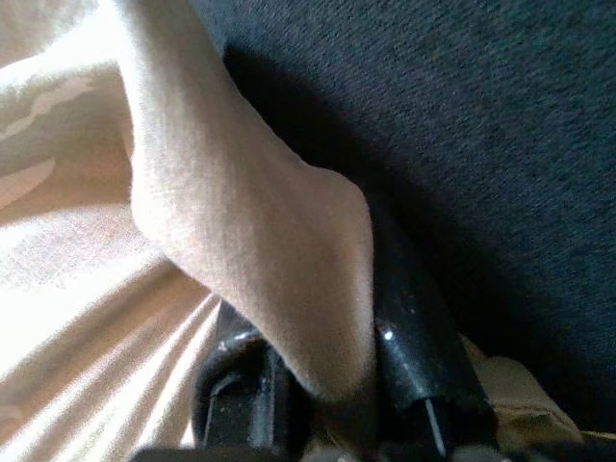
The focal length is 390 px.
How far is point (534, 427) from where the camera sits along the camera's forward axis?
0.221 ft

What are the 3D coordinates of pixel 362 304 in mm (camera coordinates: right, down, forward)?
(8, 11, 56)

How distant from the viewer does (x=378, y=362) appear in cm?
5.5

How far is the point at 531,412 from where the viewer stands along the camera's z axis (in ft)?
0.226

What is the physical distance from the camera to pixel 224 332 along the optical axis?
5.7cm

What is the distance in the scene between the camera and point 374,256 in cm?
6.0

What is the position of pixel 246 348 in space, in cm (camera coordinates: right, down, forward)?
(-0.9, 1.7, 5.5)

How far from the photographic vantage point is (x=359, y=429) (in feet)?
0.180

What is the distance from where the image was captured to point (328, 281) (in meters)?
0.056

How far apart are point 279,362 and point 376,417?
16mm

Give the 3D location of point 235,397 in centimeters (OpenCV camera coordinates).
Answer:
(-1.0, 2.4, 5.5)

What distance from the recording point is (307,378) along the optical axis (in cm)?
5.4

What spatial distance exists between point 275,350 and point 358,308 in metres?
0.013

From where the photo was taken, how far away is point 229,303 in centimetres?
6.0
